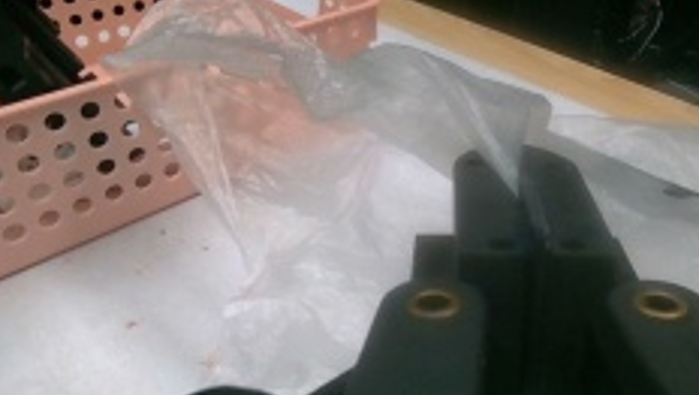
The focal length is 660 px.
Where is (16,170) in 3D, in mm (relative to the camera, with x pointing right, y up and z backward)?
(-138, 12, -301)

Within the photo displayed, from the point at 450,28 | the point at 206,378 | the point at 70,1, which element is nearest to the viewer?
the point at 206,378

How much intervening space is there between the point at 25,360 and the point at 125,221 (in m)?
0.083

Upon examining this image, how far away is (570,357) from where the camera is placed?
0.255ft

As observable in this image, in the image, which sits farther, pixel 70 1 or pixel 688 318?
pixel 70 1

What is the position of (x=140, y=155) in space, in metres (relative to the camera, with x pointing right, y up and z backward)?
(-0.099, 0.021, -0.338)

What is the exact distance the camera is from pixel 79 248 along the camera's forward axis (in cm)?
34.1

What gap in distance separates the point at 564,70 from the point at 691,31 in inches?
61.44

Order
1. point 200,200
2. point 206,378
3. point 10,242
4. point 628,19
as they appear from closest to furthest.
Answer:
point 206,378 → point 10,242 → point 200,200 → point 628,19

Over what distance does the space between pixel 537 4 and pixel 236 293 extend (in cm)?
145.3

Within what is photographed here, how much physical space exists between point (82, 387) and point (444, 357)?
0.242 meters

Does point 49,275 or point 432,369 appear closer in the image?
point 432,369

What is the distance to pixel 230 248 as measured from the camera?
0.333 meters

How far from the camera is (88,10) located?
48.2cm

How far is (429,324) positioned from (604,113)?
42.6 cm

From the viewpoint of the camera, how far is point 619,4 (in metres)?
1.729

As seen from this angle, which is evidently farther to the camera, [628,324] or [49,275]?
[49,275]

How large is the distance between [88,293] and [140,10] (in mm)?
267

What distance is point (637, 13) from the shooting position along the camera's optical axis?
1766 mm

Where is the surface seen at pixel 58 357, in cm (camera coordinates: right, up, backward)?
(-11.4, -6.4, -28.6)

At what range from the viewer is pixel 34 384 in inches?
10.84

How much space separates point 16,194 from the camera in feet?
1.009

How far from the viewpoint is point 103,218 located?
13.38 inches
